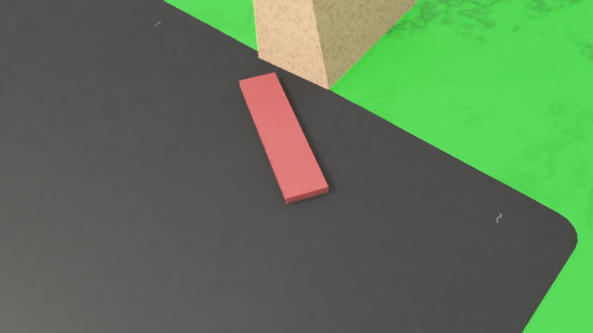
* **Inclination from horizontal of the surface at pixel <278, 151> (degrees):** 0
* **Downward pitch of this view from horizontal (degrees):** 50
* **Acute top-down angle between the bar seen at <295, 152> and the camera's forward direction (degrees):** 16
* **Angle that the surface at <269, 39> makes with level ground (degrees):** 90
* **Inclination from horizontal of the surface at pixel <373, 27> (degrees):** 78
